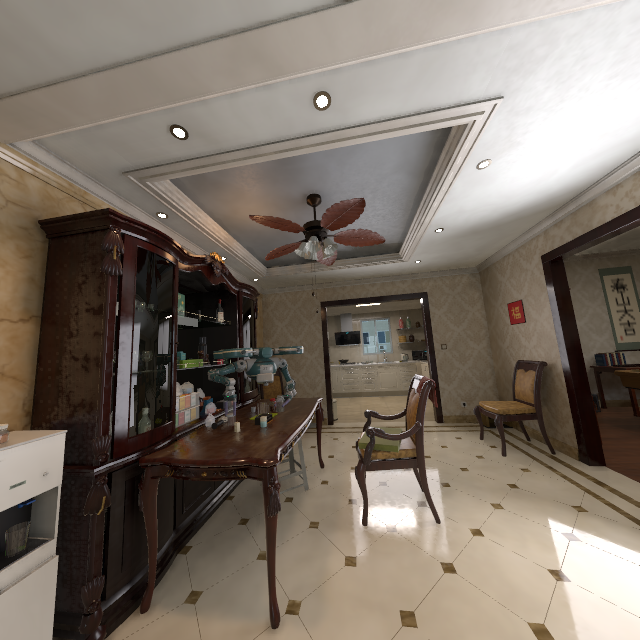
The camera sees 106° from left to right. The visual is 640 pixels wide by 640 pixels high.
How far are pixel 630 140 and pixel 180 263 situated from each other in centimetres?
339.8

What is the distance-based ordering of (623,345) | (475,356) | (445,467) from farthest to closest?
(623,345)
(475,356)
(445,467)

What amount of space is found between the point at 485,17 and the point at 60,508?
2913mm

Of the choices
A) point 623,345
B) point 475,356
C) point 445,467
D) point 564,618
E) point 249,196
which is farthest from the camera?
point 623,345

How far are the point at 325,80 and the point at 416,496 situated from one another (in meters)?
3.018

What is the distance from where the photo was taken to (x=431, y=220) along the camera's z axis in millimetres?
2511

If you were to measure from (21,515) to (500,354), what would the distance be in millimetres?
5077

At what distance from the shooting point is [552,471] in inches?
93.28

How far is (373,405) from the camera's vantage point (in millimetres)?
5598

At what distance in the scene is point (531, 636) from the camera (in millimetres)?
1065

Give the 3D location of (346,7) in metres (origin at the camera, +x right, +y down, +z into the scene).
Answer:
(0.096, -1.126, 0.856)

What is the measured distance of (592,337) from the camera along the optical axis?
14.870 ft

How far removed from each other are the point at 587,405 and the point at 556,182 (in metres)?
2.257

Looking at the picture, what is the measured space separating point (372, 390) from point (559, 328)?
14.819 ft

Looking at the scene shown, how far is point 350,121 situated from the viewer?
1.386 meters

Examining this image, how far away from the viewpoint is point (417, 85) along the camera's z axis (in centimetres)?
121.7

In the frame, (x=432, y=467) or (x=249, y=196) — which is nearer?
(x=249, y=196)

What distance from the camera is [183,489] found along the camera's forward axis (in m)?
1.746

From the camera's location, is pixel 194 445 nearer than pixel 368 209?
Yes

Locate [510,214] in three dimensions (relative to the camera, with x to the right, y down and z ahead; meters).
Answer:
(2.020, -1.119, 2.519)

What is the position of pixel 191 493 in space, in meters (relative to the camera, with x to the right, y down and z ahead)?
(-0.991, 1.338, 1.832)

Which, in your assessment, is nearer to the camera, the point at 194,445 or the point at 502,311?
the point at 194,445

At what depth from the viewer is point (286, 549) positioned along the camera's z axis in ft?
5.325
